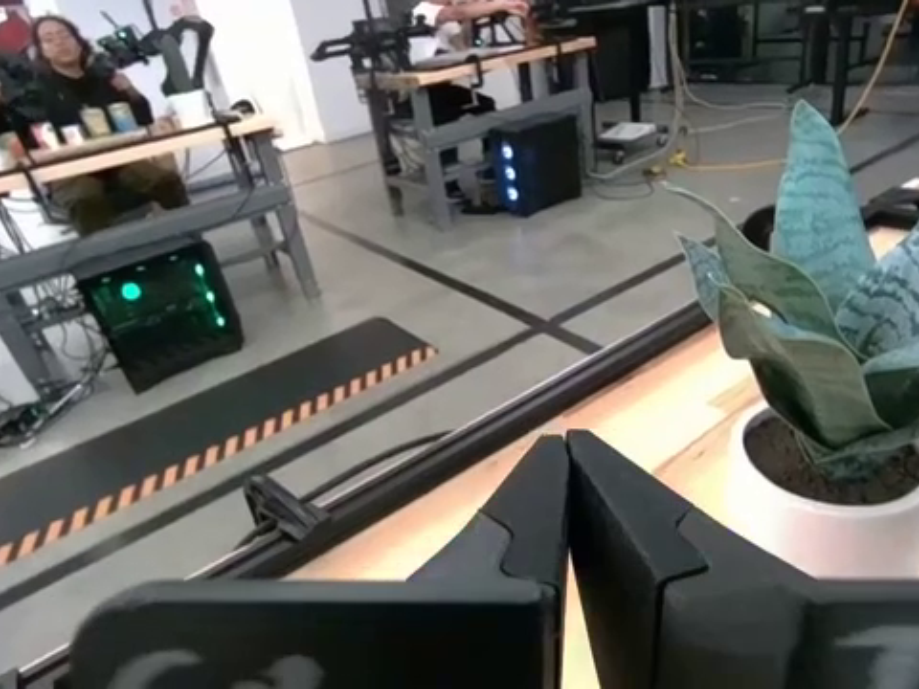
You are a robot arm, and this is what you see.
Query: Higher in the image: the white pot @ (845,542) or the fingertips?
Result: The fingertips
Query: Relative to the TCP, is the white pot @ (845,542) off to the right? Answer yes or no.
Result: Yes
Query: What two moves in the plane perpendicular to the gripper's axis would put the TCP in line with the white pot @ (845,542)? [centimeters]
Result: right: 14.6 and down: 12.3
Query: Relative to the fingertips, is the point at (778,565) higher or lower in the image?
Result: Lower
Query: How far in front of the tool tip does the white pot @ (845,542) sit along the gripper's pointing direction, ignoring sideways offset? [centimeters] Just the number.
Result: 13.9
